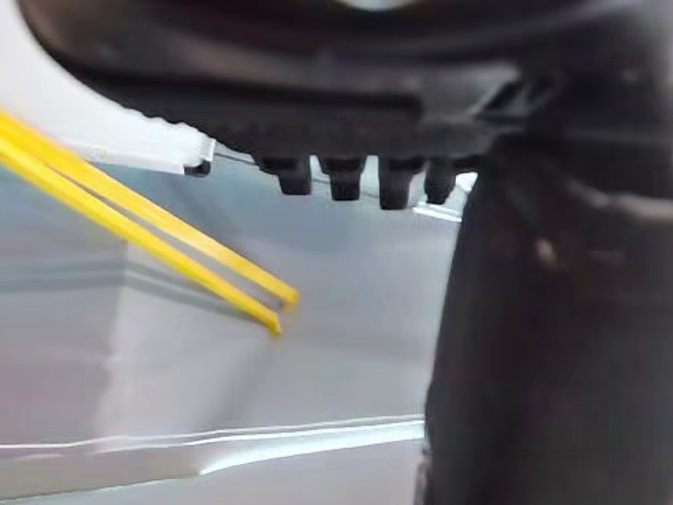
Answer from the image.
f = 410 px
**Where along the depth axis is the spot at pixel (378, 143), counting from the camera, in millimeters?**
Approximately 68 mm.

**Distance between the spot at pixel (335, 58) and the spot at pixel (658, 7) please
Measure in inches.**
Roughly 1.4 in in a straight line.

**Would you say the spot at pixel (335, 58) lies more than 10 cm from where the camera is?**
No

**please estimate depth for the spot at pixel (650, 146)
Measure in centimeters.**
Depth: 4.6 cm.

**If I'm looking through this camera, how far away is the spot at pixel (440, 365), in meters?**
Its depth is about 0.066 m.

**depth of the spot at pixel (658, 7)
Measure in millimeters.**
Approximately 41 mm.

